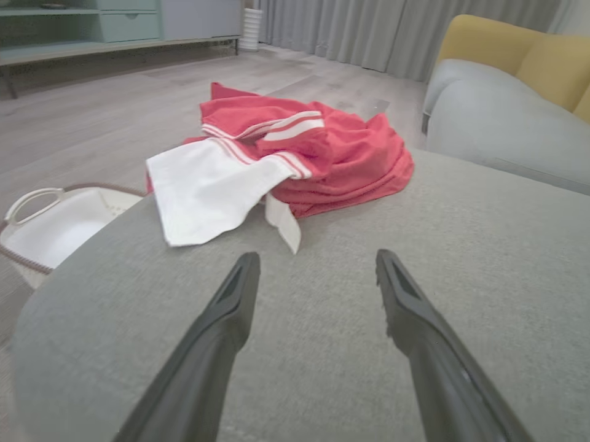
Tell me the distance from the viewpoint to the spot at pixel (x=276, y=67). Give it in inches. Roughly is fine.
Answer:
107 in or so.
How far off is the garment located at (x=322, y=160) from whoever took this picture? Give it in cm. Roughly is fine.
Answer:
I'd estimate 26 cm.
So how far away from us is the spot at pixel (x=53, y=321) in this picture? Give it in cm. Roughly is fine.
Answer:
Depth: 19 cm.
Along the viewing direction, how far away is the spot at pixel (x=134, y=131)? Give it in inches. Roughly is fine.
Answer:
It's 51 in away.
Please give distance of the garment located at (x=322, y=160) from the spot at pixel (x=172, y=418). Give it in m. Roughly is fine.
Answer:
Straight line: 0.23 m.
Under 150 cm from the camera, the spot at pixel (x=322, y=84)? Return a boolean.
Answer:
False
